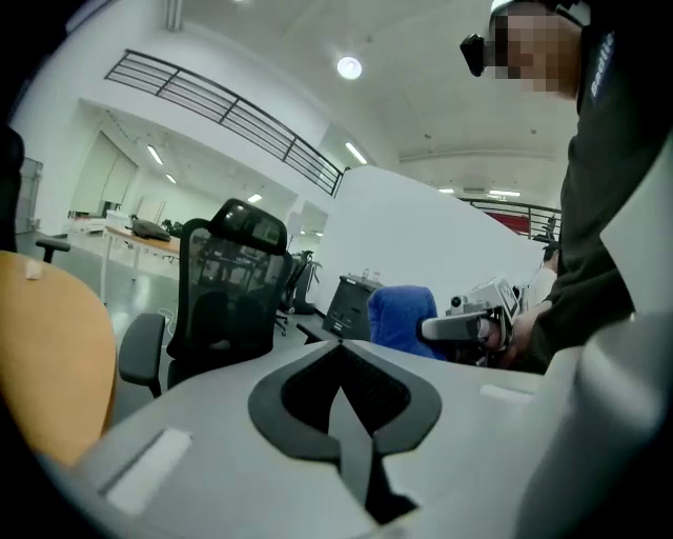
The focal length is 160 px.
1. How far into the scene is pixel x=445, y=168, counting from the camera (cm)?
Pixel x=445, y=168 sits about 461.9 cm away.
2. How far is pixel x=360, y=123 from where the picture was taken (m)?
The camera is 3.745 m from pixel x=360, y=123.
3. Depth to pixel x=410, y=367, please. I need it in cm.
Looks like 6.7 cm.
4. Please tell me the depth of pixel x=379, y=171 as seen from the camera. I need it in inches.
Estimated at 125.7 in.
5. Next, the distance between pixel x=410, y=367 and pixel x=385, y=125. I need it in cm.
Around 624.1 cm, point to point.
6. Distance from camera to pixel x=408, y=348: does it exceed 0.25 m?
No.
